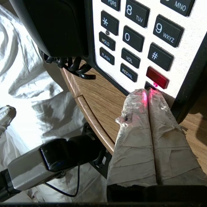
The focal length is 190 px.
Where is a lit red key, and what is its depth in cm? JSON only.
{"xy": [157, 77], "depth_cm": 10.4}
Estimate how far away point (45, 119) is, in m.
0.640
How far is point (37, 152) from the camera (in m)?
0.457
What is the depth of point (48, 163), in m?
0.452
